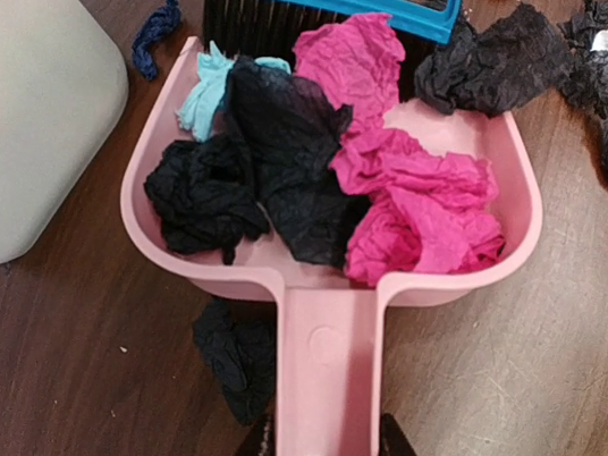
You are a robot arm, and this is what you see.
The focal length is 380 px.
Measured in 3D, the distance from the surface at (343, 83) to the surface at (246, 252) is 0.07 m.
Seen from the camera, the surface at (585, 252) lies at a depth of 0.15 m.
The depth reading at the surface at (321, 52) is 0.13 m.
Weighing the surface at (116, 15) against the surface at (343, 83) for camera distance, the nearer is the surface at (343, 83).
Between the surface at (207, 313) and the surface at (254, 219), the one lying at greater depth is the surface at (207, 313).
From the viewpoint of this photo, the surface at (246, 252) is 0.13 m away.
